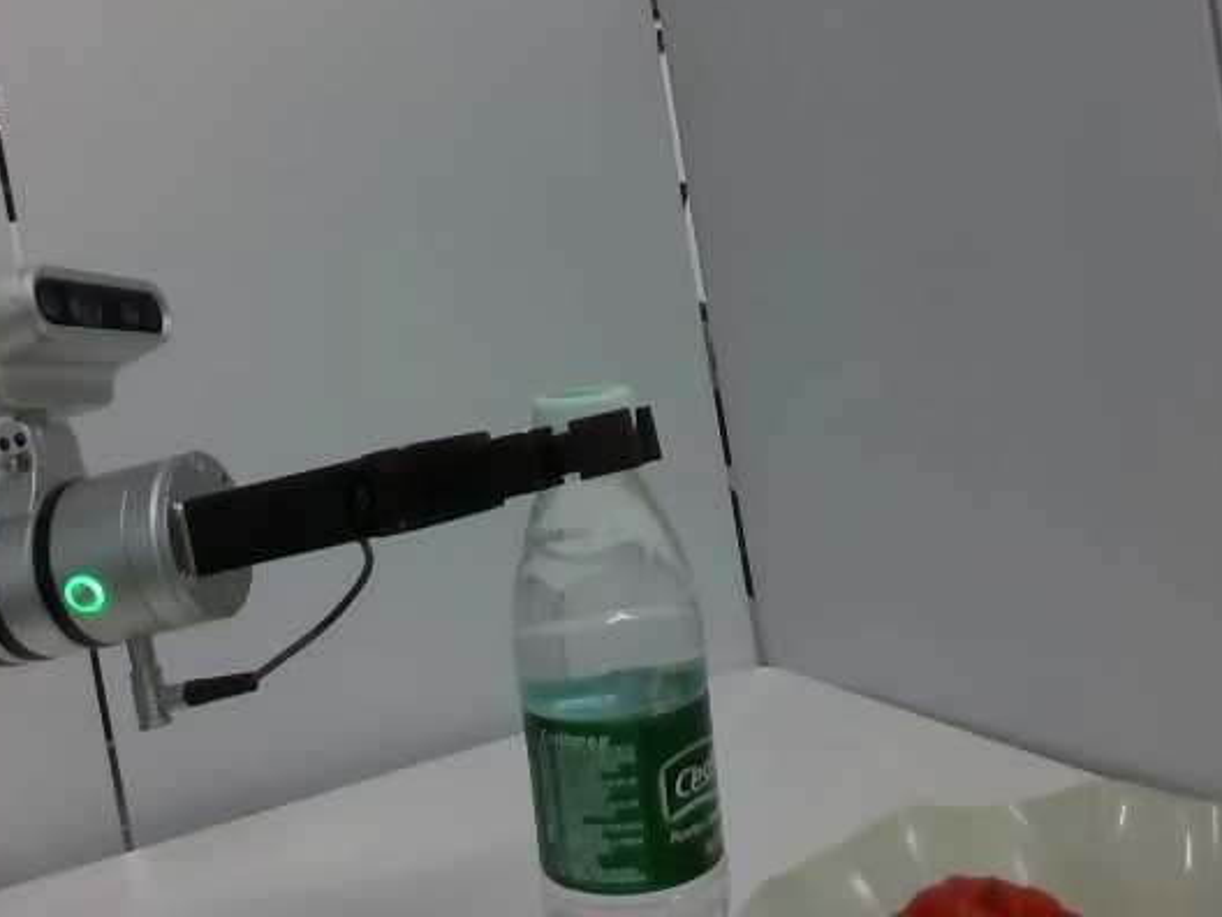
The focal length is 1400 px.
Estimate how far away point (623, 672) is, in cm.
43.2
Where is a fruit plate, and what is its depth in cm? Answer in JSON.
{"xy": [1116, 848], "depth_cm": 48.2}
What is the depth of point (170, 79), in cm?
80.6
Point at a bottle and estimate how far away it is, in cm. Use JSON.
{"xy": [607, 621], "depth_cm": 43.6}
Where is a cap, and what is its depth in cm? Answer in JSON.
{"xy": [556, 408], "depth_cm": 45.3}
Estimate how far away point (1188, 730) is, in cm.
61.0
